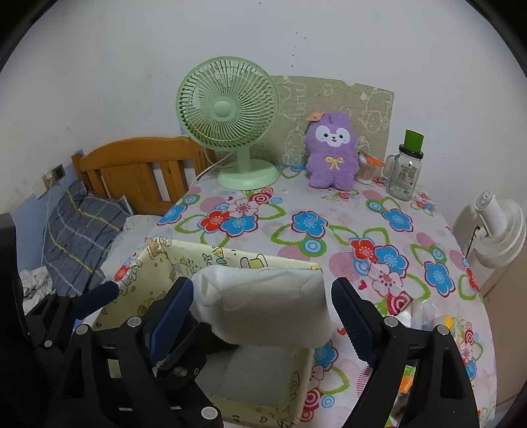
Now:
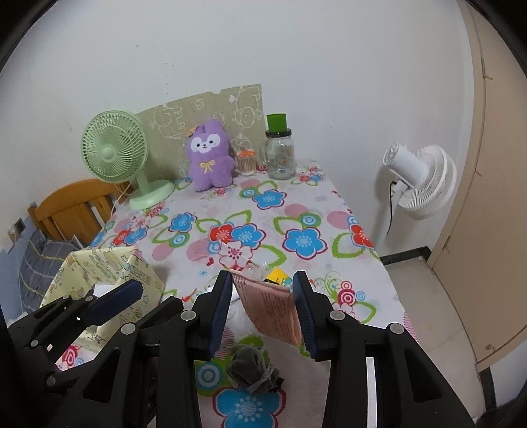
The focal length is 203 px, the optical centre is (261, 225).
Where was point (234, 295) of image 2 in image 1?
hidden
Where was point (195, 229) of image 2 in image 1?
[331, 238]
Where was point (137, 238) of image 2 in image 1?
[244, 229]
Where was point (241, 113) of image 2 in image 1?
[369, 115]
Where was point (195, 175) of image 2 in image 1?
[318, 168]
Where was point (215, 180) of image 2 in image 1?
[339, 180]
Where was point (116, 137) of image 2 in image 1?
[240, 92]
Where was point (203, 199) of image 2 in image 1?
[326, 199]
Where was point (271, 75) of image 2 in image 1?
[405, 87]
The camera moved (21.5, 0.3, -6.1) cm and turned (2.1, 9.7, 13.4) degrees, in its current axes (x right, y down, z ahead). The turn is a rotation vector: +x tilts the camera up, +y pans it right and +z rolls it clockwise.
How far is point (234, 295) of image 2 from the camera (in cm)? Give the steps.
Match in image 1: hidden, so can't triangulate
Depth ≈ 28.4 cm
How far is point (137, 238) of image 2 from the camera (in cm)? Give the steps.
Match in image 1: (244, 229)
Lens distortion: too large to triangulate
Depth ≈ 43.4 cm
